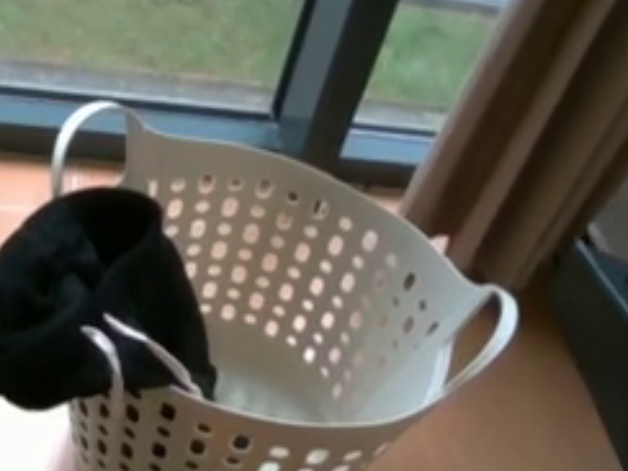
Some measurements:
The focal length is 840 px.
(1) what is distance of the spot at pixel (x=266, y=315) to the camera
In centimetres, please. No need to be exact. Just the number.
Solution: 106
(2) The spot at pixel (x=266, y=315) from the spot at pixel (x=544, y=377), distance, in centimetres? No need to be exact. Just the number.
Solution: 42
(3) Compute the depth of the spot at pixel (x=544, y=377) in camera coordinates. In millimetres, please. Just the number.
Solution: 1201
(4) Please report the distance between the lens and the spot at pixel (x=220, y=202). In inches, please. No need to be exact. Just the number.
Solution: 41
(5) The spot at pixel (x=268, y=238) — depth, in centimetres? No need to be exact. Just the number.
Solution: 104
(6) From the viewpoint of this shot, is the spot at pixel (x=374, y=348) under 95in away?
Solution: yes
